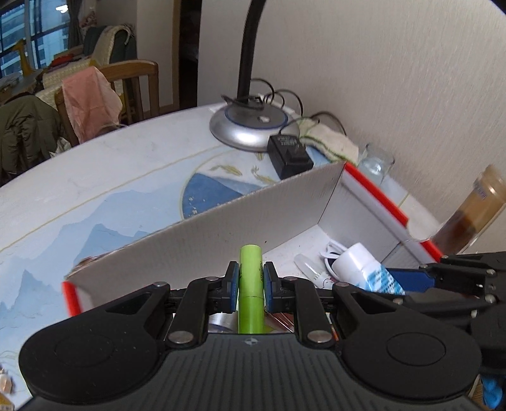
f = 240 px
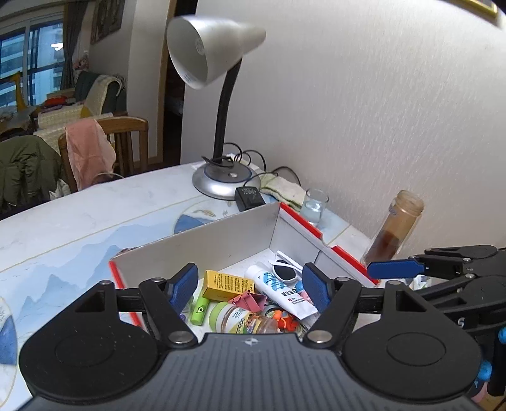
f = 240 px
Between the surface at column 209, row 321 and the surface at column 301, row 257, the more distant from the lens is the surface at column 301, row 257.
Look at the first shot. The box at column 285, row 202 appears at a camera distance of 22.7 cm.
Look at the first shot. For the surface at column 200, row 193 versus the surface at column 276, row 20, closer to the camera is the surface at column 200, row 193.
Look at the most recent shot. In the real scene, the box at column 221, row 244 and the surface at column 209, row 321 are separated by 12.1 cm, point to point.
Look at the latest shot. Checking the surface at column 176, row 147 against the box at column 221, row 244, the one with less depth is the box at column 221, row 244.
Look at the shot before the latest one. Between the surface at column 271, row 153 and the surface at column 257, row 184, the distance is 6.7 cm.
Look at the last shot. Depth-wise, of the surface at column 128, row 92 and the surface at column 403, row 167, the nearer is the surface at column 403, row 167.
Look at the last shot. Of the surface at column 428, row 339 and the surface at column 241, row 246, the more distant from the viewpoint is the surface at column 241, row 246.
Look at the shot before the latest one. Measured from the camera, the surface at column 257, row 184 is 36.3 cm away.
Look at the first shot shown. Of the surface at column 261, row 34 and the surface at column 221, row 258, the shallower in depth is the surface at column 221, row 258.
